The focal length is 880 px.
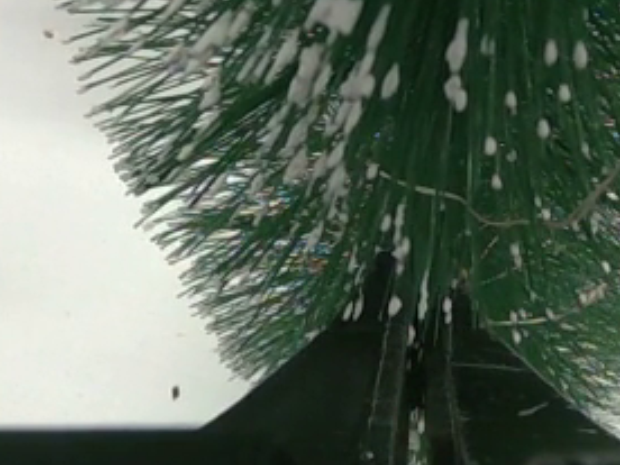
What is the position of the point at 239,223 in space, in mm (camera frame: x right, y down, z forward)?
(-9, -1, 121)

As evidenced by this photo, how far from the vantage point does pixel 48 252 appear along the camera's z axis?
1.492ft

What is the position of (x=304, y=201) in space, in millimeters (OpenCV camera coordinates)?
(-1, -4, 111)

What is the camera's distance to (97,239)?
1.485 ft

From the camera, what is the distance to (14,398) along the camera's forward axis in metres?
0.413

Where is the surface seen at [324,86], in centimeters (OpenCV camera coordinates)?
(0.2, -1.6, 9.6)

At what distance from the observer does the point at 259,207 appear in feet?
0.382

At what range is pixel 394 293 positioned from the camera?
0.380ft

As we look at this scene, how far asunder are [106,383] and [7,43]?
25.1 cm

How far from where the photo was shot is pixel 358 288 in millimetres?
118

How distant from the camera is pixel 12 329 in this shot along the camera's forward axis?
17.11 inches

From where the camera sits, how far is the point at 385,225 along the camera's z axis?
10.8 centimetres

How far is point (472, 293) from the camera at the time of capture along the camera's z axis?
4.74 inches
